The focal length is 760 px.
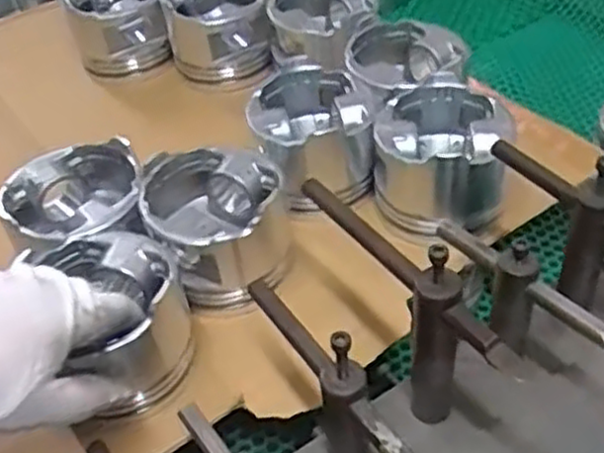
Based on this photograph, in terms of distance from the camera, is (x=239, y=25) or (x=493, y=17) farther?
(x=493, y=17)

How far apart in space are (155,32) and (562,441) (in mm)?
563

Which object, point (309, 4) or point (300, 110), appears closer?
point (300, 110)

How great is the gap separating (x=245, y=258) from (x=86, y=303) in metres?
0.140

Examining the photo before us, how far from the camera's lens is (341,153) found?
0.576m

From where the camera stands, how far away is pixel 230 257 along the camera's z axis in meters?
0.519

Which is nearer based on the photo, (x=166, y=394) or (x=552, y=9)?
(x=166, y=394)

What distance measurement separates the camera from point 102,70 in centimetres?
77.4

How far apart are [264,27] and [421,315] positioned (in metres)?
0.429

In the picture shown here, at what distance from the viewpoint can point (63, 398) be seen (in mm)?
391

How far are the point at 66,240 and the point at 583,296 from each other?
0.336 m

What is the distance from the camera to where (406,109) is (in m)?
0.602

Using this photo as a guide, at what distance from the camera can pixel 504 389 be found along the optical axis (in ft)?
1.487

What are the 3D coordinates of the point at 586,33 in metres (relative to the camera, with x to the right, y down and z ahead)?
(0.380, -0.258, 1.013)

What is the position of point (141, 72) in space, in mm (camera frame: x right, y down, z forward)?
(-166, -160, 785)

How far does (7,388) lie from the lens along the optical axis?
368 millimetres

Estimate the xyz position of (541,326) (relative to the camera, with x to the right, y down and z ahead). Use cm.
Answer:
(16.4, 6.9, 52.0)

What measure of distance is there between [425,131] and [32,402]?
1.250 ft

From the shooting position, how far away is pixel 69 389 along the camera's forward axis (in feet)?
1.287

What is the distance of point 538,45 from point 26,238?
2.375 feet

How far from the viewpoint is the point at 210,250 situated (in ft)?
1.659

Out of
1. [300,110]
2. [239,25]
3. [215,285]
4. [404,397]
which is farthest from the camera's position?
[239,25]

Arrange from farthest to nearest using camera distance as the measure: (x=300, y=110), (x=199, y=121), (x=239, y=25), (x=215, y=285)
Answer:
(x=199, y=121) > (x=239, y=25) > (x=300, y=110) > (x=215, y=285)
